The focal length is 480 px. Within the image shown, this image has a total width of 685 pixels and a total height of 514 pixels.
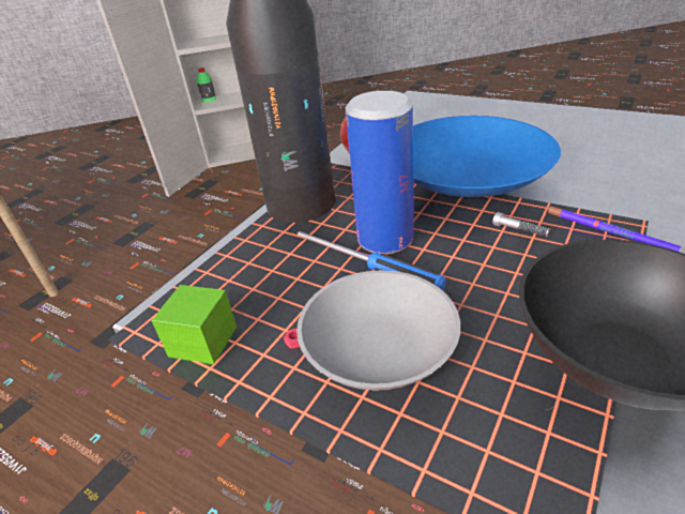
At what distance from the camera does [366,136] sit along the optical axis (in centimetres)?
37.1

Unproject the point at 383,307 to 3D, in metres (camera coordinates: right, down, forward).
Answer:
(0.032, 0.040, 0.376)

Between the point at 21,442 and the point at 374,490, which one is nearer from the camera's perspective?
the point at 374,490

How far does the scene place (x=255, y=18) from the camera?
386mm

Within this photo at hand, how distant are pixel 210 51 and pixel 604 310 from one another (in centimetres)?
209.2

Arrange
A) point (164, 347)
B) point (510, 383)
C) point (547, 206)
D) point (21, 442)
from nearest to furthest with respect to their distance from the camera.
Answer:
1. point (510, 383)
2. point (164, 347)
3. point (547, 206)
4. point (21, 442)

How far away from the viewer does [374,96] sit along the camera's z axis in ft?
1.267

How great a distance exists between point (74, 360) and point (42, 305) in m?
0.318

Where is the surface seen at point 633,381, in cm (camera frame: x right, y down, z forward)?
(18.3, 7.9, 30.5)

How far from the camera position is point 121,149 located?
246.1 cm

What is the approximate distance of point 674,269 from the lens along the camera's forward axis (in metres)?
0.335

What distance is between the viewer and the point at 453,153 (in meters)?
0.581

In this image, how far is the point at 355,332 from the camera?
0.361 metres

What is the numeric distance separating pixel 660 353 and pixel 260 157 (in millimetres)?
363

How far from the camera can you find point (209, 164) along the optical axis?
2.182 m

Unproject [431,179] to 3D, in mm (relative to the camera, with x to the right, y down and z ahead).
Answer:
(99, -86, 536)

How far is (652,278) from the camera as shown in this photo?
1.129 ft

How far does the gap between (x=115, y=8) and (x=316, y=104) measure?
1.550 m

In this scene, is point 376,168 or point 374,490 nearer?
point 376,168

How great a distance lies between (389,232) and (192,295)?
0.565 ft

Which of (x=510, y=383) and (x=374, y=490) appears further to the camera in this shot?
(x=374, y=490)

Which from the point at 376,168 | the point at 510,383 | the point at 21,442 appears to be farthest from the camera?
the point at 21,442

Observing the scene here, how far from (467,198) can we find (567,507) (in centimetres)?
31.7
